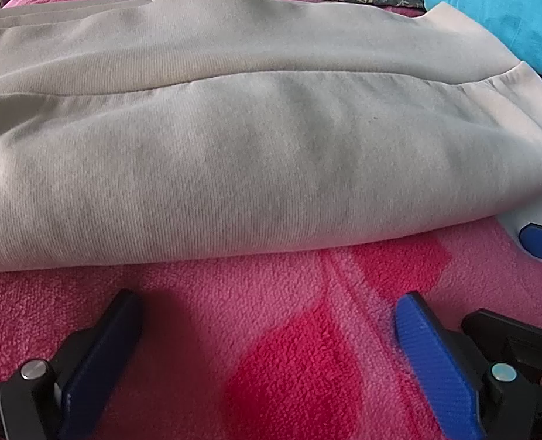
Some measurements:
**closer one? the spot at (136, 431) / the spot at (188, 277)**
Between the spot at (188, 277) and the spot at (136, 431), the nearer to the camera turns out to be the spot at (136, 431).

**Can you tell how far the spot at (169, 337) is from the camera?**
The spot at (169, 337) sits 4.1 in from the camera.

**Please identify which of the spot at (213, 222) and the spot at (85, 354) is nearest the camera.**
Weighing the spot at (213, 222) against the spot at (85, 354) for camera distance, the nearer is the spot at (85, 354).

**Check whether the distance from the camera to the spot at (533, 301) exceeds 12 in.**
no

